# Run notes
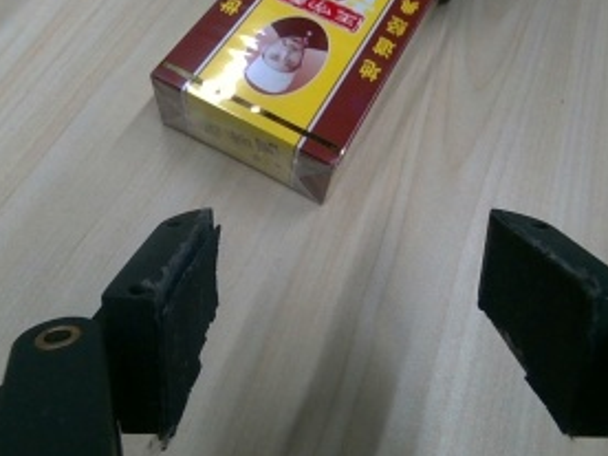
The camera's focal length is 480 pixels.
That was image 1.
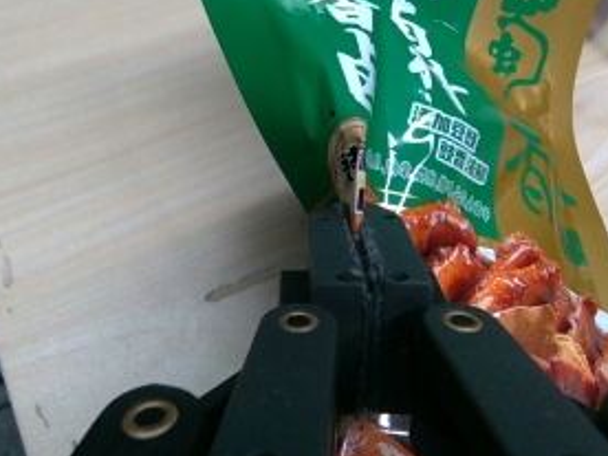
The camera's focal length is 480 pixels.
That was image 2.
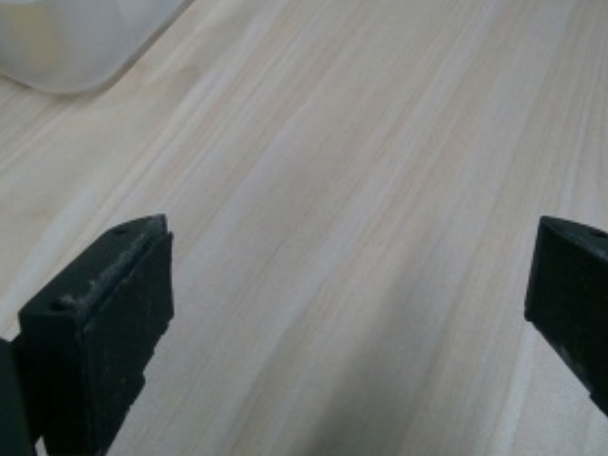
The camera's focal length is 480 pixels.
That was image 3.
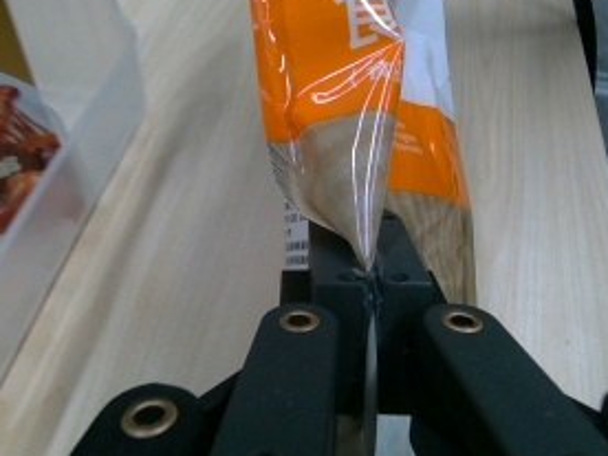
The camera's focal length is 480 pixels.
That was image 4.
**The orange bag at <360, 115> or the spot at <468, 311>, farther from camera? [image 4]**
orange bag at <360, 115>

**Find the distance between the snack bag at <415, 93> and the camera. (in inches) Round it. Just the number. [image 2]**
5

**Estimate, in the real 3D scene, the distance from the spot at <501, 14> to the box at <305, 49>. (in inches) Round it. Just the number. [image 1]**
4

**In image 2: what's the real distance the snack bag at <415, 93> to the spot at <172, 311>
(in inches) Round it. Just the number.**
4

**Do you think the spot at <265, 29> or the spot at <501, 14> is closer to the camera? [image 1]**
spot at <265, 29>

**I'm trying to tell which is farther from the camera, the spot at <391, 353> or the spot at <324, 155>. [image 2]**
spot at <324, 155>

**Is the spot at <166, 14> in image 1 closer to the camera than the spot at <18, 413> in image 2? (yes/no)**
no

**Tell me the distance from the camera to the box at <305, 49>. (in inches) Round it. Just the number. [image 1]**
6

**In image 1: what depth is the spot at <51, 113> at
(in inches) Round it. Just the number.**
6

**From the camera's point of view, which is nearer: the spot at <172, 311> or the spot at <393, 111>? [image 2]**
spot at <393, 111>

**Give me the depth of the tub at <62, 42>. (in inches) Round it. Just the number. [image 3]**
6

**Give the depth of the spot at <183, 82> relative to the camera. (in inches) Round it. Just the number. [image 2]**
9

